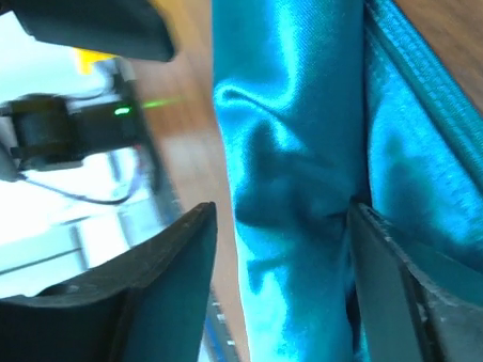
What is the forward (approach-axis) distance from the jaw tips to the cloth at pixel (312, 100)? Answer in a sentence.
Only counting the approach direction, the cloth at pixel (312, 100) is forward of the fingertip plane by 0.013 metres.
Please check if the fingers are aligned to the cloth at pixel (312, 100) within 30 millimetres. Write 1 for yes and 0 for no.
0
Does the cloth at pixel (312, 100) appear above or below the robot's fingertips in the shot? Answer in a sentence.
In the shot, the cloth at pixel (312, 100) is above the robot's fingertips.
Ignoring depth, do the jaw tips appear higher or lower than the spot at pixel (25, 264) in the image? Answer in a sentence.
The jaw tips are higher in the image.
